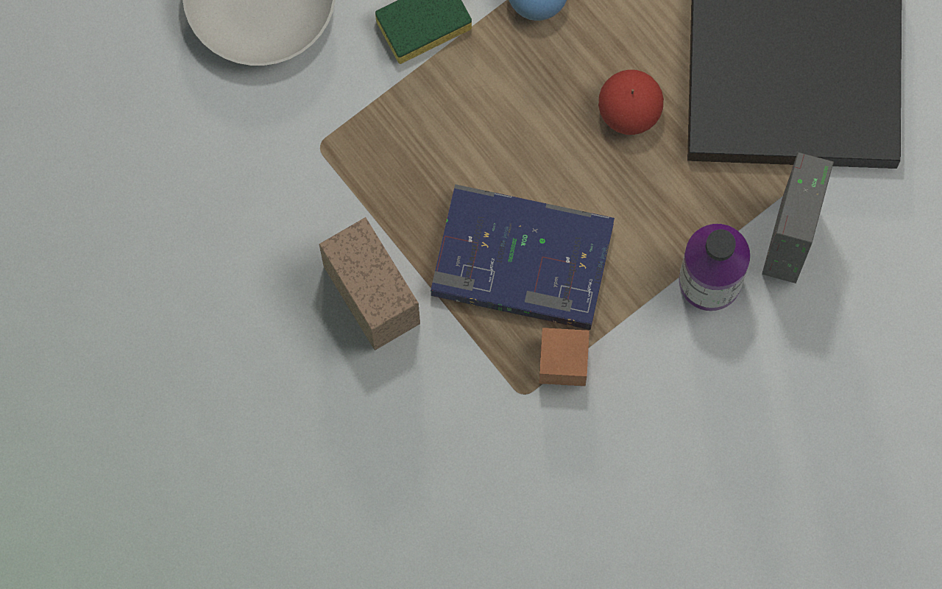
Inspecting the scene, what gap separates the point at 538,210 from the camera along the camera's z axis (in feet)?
10.858

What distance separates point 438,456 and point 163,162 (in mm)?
439

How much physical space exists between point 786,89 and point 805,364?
0.297 m

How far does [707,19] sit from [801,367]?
391mm

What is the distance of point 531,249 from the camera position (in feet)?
10.825

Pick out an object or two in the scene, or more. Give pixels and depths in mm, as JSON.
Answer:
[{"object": "block", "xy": [564, 356], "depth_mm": 3247}]

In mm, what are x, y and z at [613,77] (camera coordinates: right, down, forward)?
(152, -232, 3318)

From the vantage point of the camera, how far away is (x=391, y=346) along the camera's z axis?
3.301 m

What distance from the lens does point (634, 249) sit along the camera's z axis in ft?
10.909

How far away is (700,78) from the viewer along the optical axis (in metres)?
3.337

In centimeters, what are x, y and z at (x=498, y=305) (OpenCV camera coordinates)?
(2.9, 1.2, 329.0)

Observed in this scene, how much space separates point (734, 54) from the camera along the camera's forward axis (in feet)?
10.970

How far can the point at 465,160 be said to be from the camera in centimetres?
335.0

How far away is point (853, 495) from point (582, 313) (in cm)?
34.3

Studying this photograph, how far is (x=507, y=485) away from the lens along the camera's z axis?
10.712 feet
